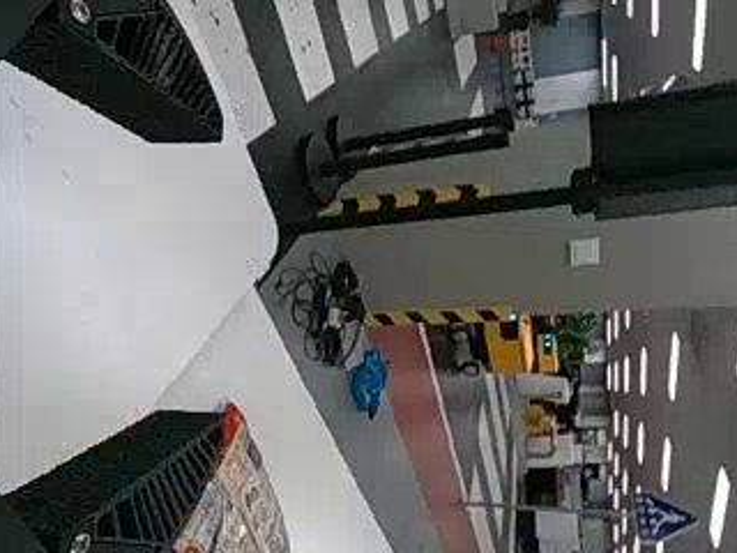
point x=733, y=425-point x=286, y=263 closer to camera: point x=286, y=263
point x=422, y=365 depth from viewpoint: 12.7 ft
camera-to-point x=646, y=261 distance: 6.8 ft
